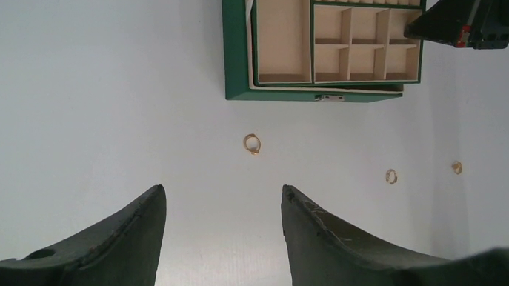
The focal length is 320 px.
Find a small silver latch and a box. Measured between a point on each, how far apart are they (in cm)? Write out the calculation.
Small silver latch: pixel (321, 98), depth ≈ 38.0 cm
Box: pixel (319, 48), depth ≈ 35.8 cm
Gap in the image plane ≈ 5.3 cm
Depth gap = 38.0 - 35.8 = 2.2 cm
Distance = sqrt(gap in the image plane^2 + depth gap^2) = sqrt(5.3^2 + 2.2^2) = 5.7 cm
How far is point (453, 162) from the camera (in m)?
0.544
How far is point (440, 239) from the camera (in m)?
0.532
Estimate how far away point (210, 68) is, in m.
0.377
